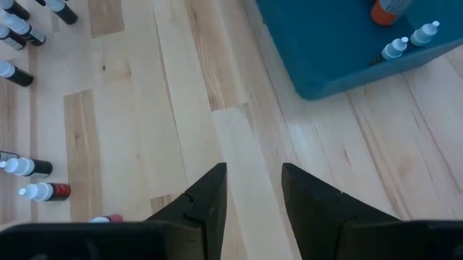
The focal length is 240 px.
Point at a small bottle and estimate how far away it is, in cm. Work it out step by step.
Position in the image: (44, 191)
Opposite edges: (44, 183), (44, 201)
Size in the image = 201 - 183 = 18 px
Physical size: about 1.8 cm
Distance from the camera = focal length * physical size / size in the image = 240 * 1.8 / 18 = 24.0 cm
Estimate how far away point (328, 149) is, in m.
0.257
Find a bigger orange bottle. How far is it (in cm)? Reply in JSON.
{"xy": [388, 10], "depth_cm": 27.0}
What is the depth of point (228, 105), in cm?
27.8
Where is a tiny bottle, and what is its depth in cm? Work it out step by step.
Position in the image: (26, 167)
Opposite edges: (25, 176), (27, 158)
Size in the image = sqrt((27 - 25)^2 + (176 - 158)^2) = 18 px
Physical size: about 1.8 cm
Distance from the camera = focal length * physical size / size in the image = 240 * 1.8 / 18 = 24.0 cm
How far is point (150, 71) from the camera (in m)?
0.296
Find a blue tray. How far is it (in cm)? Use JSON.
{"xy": [330, 40], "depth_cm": 29.3}
